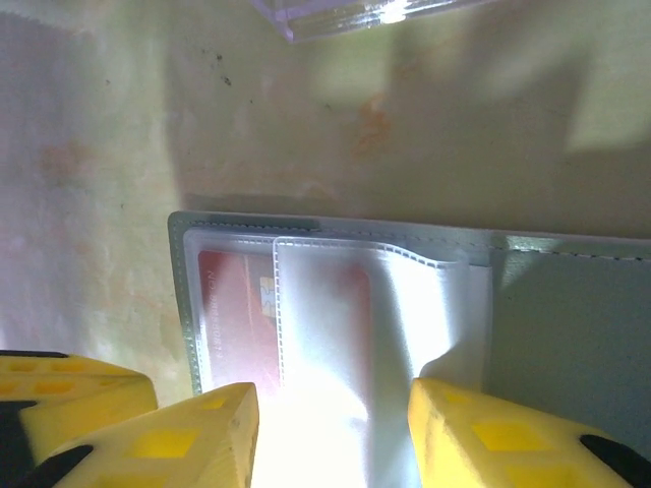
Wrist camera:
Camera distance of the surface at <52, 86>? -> I'd say 17.6 centimeters.
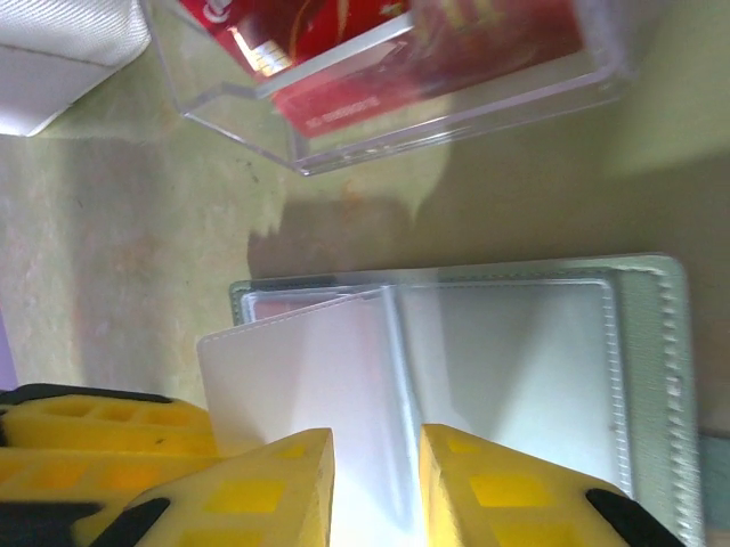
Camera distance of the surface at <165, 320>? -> I'd say 24.8 centimeters.
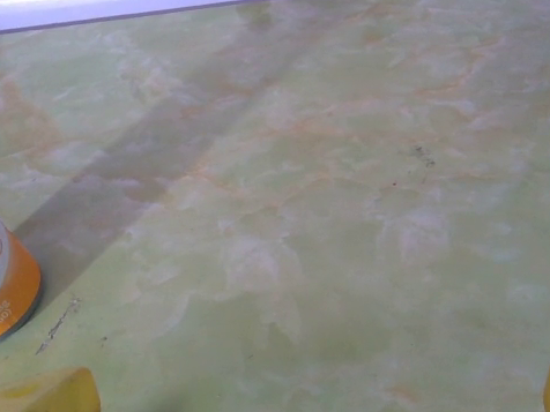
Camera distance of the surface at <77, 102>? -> I'd say 31.8 centimeters.
